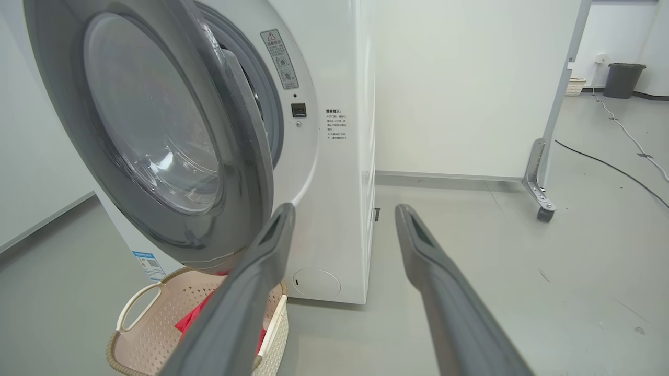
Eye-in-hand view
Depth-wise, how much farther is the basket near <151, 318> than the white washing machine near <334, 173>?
7.9cm.
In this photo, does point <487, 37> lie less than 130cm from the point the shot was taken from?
Yes.
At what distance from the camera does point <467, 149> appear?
88.8cm.
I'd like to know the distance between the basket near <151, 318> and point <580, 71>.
362.9cm.
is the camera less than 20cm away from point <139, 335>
No.
